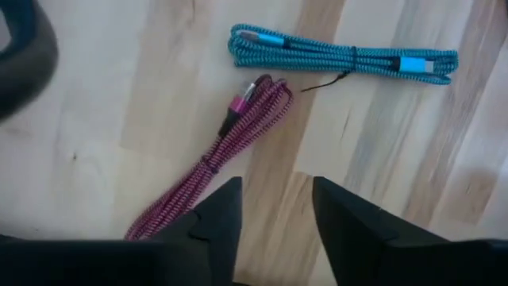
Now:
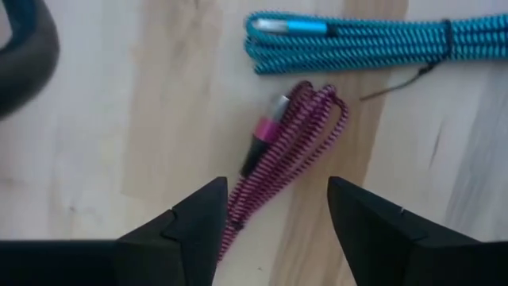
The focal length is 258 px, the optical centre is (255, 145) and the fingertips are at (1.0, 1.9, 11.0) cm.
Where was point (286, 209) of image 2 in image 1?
[248, 159]
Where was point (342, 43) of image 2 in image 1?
[292, 53]
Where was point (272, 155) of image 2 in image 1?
[242, 122]
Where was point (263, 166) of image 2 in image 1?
[235, 130]
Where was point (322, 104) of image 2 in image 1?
[277, 91]
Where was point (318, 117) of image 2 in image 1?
[274, 99]
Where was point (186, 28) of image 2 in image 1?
[182, 25]
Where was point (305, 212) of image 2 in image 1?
[261, 162]
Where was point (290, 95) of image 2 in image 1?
[257, 83]
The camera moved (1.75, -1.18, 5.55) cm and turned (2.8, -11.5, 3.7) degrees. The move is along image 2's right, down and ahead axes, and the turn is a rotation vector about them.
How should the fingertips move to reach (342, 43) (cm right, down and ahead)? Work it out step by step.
Same point in image 1: (292, 53)
Lens distortion: small
Corrected for the turn = (292, 53) rotated by (-2.8, 11.5, -3.7) degrees = (340, 59)
Disparity in y = 59 - 43 = 16 px
Pixels from centre = 59 - 145 = -86 px
Depth = (focal length × move down - pixels from centre × move ahead) / disparity = (258 × (-1.18) - (-86) × 5.55) / 16 = (-304.44 - (-477.3)) / 16 = 172.86 / 16 = 10.8 cm
Right of the camera = (x - centre x) × depth / focal length = (342 - 255) × 10.8 / 258 = 3.6 cm
Down from the camera = (y - centre y) × depth / focal length = (43 - 145) × 10.8 / 258 = -4.3 cm
Offset = (right, down, depth) - fingertips = (3.6, -4.3, 10.8) - (1.0, 1.9, 11.0) = (2.6, -6.2, -0.2) cm
Would closing now pinch that exact spot? no
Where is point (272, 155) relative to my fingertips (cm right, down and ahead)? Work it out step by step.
Same point in image 1: (242, 122)
Lens distortion: small
Corrected for the turn = (242, 122) rotated by (-2.8, 11.5, -3.7) degrees = (293, 134)
Disparity in x = 293 - 272 = 21 px
Pixels from centre = 293 - 255 = 38 px
Depth = (focal length × move right - pixels from centre × move ahead) / disparity = (258 × 1.75 - 38 × 5.55) / 21 = (451.5 - 210.9) / 21 = 240.6 / 21 = 11.5 cm
Right of the camera = (x - centre x) × depth / focal length = (272 - 255) × 11.5 / 258 = 0.8 cm
Down from the camera = (y - centre y) × depth / focal length = (155 - 145) × 11.5 / 258 = 0.4 cm
Offset = (right, down, depth) - fingertips = (0.8, 0.4, 11.5) - (1.0, 1.9, 11.0) = (-0.2, -1.5, 0.5) cm
Would closing now pinch that exact spot? maybe
